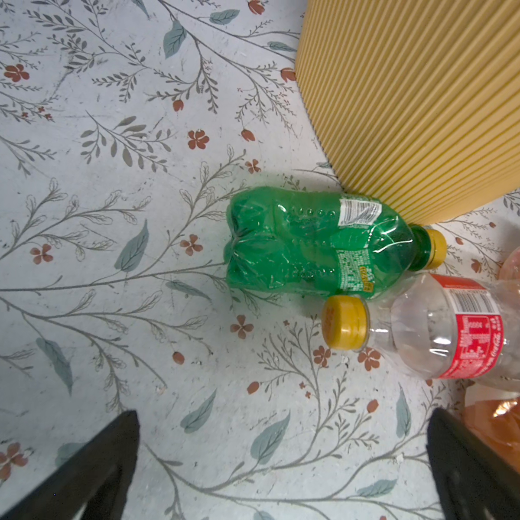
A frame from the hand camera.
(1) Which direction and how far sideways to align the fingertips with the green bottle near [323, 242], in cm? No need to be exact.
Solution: Right: 3 centimeters.
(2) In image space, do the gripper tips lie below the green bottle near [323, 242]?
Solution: Yes.
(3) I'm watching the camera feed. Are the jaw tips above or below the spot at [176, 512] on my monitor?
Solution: Above.
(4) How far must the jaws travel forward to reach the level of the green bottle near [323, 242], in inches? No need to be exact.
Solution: About 4 inches.
